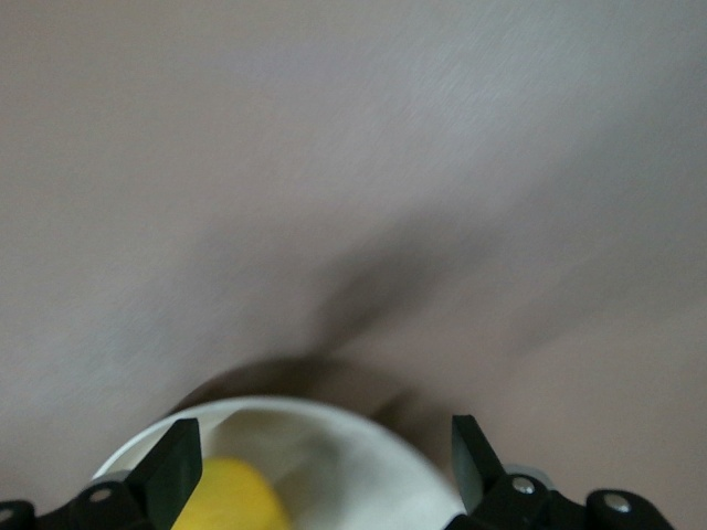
i need the depth for the point at <394, 146>
No need to be exact. Spell it out.
Answer:
seven inches
Is the camera more than 9 inches away from the lemon at <230, 497>? Answer yes or no.
Answer:
no
What's the distance to the pale plate at <354, 452> from the camera position? No need to be exact. Spell it out.
Answer:
eight inches
